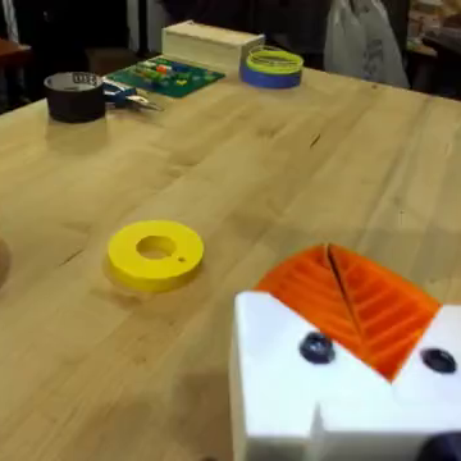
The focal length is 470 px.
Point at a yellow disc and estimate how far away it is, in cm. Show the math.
Pixel: (156, 247)
Endpoints: (109, 256), (201, 256)
Size in pixels = 201 - 109 = 92 px
Physical size ≈ 8.3 cm
Distance = focal length × physical size / size in pixels = 470 × 8.3 / 92 = 42.4 cm
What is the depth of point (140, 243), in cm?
44.0
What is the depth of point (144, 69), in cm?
88.7
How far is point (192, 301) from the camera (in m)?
0.400
